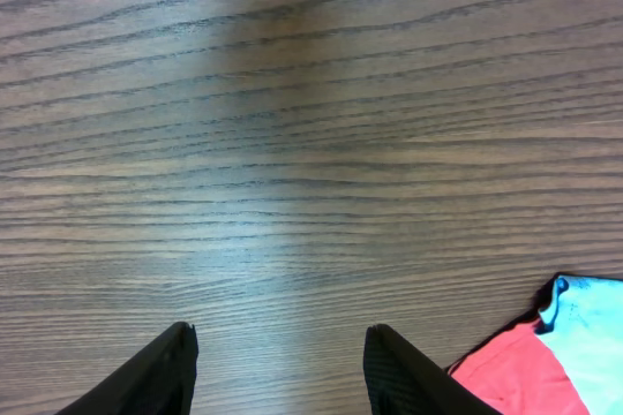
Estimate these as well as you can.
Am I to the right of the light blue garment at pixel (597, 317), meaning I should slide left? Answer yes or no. No
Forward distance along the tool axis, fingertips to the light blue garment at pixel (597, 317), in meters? 0.094 m
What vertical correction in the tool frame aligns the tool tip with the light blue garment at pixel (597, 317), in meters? Down: 0.074 m
